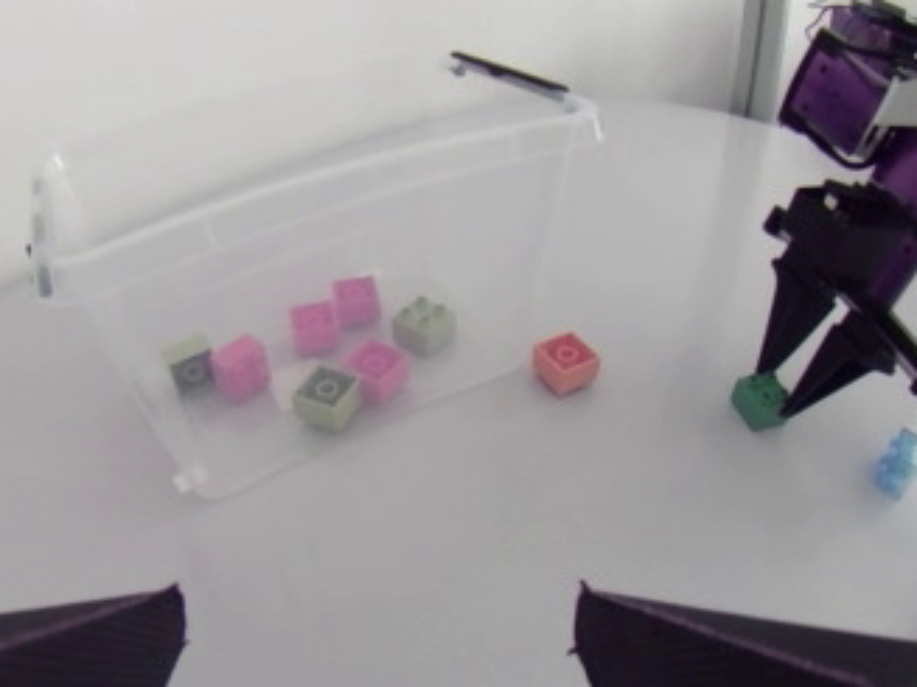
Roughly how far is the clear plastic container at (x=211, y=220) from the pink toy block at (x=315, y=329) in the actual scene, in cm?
Somewhere around 9 cm.
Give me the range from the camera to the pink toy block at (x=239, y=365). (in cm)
It's about 30 cm away.
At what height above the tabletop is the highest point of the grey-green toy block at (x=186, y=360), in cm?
Its top is 11 cm up.
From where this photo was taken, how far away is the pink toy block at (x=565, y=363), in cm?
The camera is 39 cm from the pink toy block at (x=565, y=363).
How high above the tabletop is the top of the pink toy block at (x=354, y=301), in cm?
It reaches 11 cm.
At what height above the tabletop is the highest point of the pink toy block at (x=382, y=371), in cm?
Its top is 7 cm up.
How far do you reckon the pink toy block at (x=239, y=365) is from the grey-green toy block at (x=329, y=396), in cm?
Just about 6 cm.
